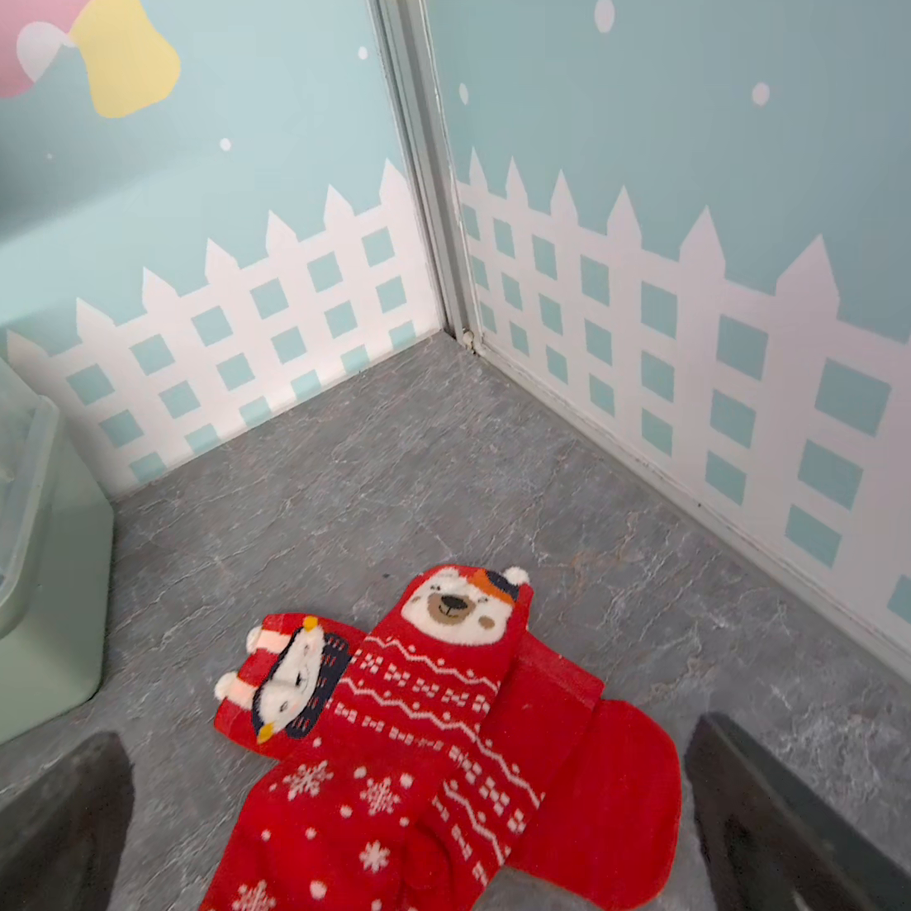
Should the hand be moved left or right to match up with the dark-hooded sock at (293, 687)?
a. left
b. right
a
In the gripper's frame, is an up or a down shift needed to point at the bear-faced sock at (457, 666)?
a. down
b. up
a
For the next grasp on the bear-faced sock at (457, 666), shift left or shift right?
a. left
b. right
b
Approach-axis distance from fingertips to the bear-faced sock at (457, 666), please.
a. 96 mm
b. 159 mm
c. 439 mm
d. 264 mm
b
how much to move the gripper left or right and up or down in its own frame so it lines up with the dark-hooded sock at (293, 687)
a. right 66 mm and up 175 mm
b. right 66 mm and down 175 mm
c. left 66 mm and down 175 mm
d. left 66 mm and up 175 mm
c
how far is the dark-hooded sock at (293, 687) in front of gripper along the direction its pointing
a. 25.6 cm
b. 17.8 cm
b
